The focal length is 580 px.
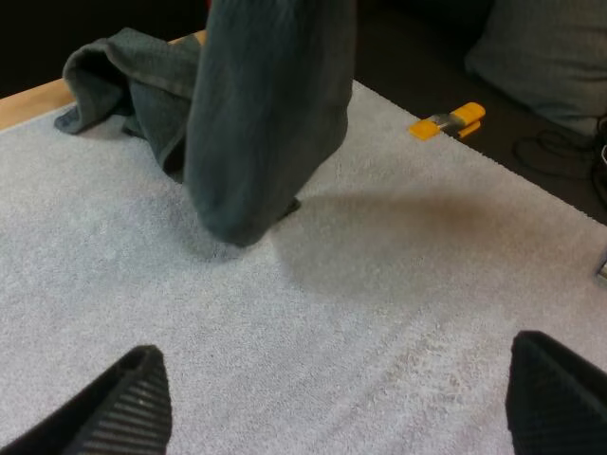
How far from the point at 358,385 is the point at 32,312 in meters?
0.255

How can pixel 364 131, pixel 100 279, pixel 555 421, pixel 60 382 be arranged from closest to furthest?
1. pixel 555 421
2. pixel 60 382
3. pixel 100 279
4. pixel 364 131

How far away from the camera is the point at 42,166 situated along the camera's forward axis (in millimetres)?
552

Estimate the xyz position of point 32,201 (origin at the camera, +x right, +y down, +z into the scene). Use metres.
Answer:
(-0.253, -0.033, 0.520)

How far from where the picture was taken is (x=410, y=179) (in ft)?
2.060

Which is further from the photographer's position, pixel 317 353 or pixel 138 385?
pixel 317 353

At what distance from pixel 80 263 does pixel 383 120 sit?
1.275ft

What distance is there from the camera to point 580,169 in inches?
44.09

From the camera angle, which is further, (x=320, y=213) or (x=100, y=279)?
(x=320, y=213)

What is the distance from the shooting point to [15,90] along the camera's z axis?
66.2 cm

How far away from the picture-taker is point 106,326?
446 millimetres

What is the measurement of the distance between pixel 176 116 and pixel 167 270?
0.558 ft

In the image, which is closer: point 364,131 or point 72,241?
point 72,241

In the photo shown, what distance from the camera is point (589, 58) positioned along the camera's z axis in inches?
43.83

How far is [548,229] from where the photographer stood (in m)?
0.602

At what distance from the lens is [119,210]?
1.739 ft

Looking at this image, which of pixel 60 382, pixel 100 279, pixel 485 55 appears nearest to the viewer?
pixel 60 382

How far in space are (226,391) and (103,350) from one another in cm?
9.7

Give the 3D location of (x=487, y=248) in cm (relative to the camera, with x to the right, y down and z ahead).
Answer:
(16.7, 1.0, 56.8)

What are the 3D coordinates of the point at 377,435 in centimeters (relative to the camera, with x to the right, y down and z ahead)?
(4.4, 14.1, 41.5)

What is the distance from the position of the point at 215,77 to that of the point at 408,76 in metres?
0.945

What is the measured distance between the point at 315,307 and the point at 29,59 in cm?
51.8

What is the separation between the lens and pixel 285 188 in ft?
1.454
